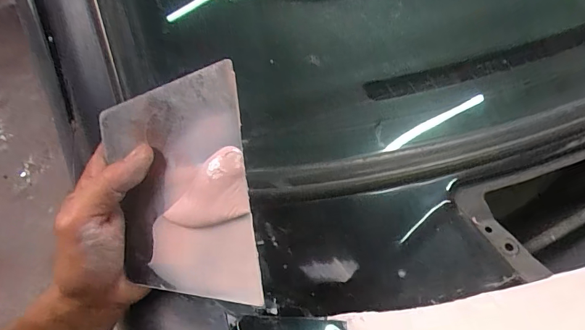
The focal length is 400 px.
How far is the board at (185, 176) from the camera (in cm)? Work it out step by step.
Endpoints: (218, 61), (250, 306)
Physical size: about 15.3 cm
Apparent size = sqrt((250 - 218)^2 + (306 - 61)^2) = 247 px
Depth = focal length * physical size / apparent size = 400 * 15.3 / 247 = 24.8 cm
